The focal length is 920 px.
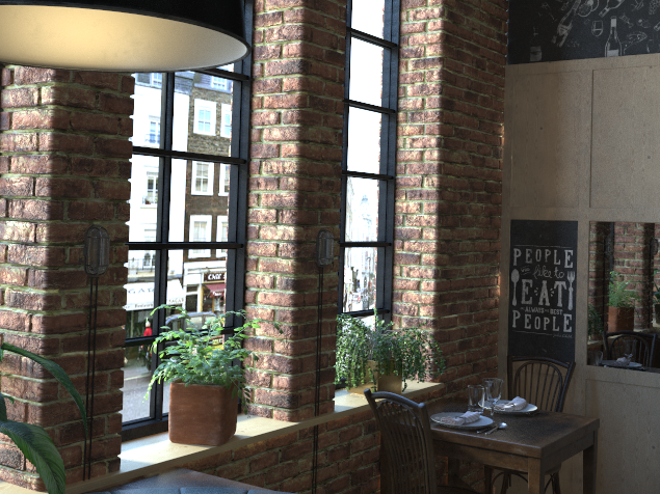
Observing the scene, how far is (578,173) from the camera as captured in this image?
16.5 ft

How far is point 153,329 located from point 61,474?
3.61 ft

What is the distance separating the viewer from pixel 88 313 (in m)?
2.70

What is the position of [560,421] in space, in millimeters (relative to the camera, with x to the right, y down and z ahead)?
(1043, 789, 4269)

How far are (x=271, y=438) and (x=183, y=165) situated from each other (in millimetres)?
1084

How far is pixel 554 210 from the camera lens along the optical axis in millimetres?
5084

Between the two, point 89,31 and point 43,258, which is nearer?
point 89,31

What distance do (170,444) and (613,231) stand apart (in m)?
2.79

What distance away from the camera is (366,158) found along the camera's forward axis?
455 cm

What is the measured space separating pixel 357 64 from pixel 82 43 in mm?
2948

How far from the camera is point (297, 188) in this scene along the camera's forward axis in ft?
11.7

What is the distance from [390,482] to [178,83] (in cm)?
201

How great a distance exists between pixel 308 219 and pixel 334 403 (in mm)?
794

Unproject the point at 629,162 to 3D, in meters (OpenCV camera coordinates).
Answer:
(1.56, -0.45, 4.87)

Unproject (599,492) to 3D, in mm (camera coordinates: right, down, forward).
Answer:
(1412, 1285, 4987)

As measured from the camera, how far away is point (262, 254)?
3.67 m

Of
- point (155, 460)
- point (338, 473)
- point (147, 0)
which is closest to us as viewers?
point (147, 0)

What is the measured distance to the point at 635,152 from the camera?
4.85 meters

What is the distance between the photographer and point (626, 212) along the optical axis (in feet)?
16.0

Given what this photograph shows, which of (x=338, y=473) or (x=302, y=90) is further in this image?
(x=338, y=473)

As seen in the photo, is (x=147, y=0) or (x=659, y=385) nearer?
(x=147, y=0)

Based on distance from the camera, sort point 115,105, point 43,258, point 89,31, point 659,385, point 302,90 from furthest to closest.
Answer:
point 659,385, point 302,90, point 115,105, point 43,258, point 89,31

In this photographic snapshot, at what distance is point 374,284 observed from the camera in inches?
184
